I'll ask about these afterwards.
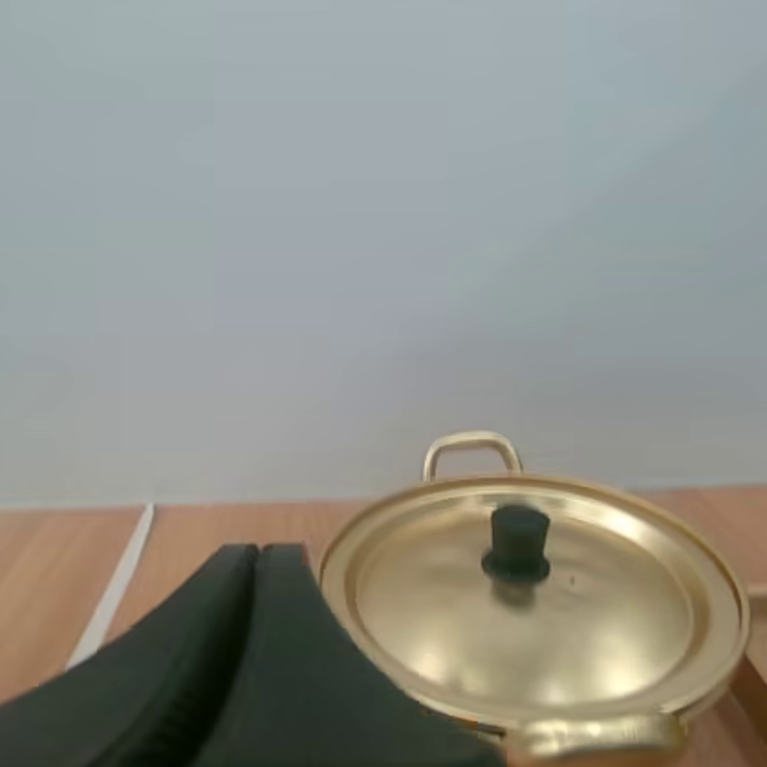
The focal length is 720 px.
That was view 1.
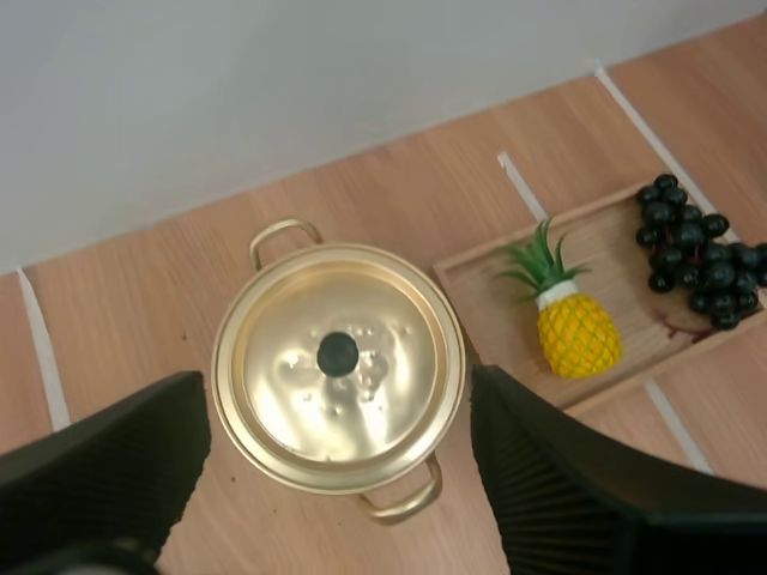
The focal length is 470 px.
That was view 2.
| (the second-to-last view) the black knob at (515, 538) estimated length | 31 mm. |
